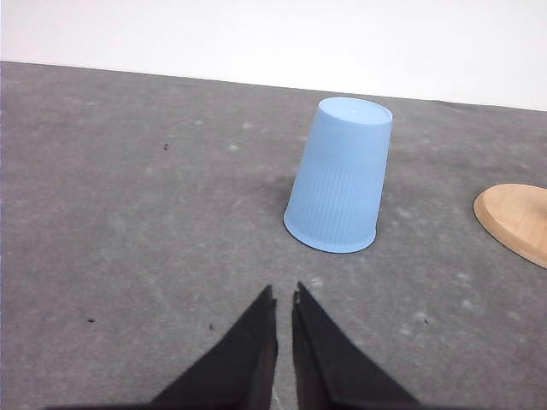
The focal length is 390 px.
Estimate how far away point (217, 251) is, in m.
0.310
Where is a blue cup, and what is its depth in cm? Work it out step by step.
Location: (331, 213)
Opposite edges: (325, 250), (349, 97)
Apparent span = √((349 - 325)² + (250 - 97)²) = 155 px
Real span ≈ 12.7 cm
Depth = focal length × real span / apparent span = 390 × 12.7 / 155 = 32.0 cm
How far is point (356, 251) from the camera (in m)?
0.332
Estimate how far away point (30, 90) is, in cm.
54.3
